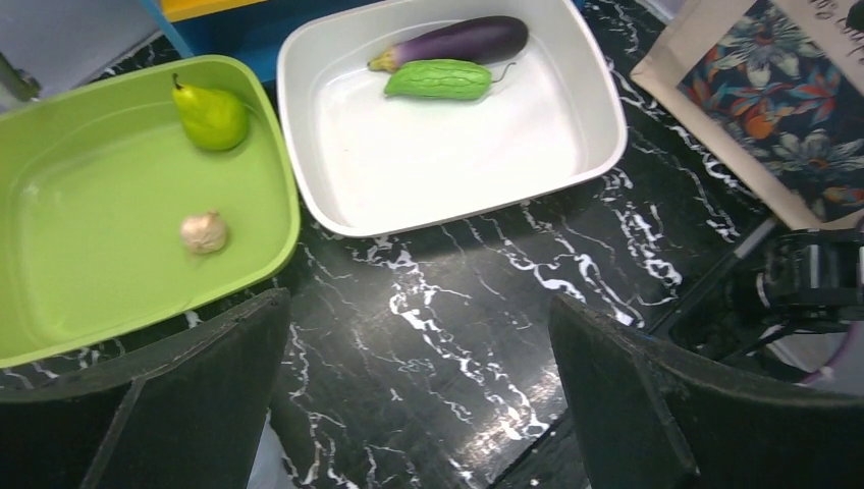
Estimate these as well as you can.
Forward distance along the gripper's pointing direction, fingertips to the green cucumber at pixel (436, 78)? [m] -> For the fingertips to be even with the green cucumber at pixel (436, 78), the arm must advance 0.417m.
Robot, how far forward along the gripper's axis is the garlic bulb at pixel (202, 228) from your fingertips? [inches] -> The forward offset of the garlic bulb at pixel (202, 228) from the gripper's fingertips along the gripper's axis is 9.4in.
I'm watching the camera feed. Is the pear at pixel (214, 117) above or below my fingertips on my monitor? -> The pear at pixel (214, 117) appears above the fingertips in the camera image.
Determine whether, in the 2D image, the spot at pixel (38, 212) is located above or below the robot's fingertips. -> The spot at pixel (38, 212) appears above the robot's fingertips in the 2D image.
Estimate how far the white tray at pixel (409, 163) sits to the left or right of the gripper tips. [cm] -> The side offset from the fingertips to the white tray at pixel (409, 163) works out to 1.6cm to the left.
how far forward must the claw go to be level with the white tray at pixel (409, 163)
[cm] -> In the gripper's forward direction, the gap from the tips to the white tray at pixel (409, 163) measures 34.6cm.
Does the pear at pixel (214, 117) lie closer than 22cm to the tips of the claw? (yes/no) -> no
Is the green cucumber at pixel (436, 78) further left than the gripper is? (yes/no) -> no
